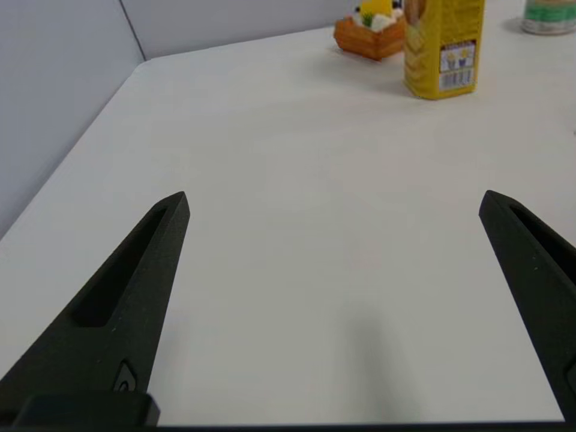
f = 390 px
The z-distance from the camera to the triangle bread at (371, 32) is 0.440m.
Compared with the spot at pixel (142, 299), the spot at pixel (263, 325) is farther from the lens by 0.128m.
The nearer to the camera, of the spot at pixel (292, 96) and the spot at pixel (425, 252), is the spot at pixel (425, 252).
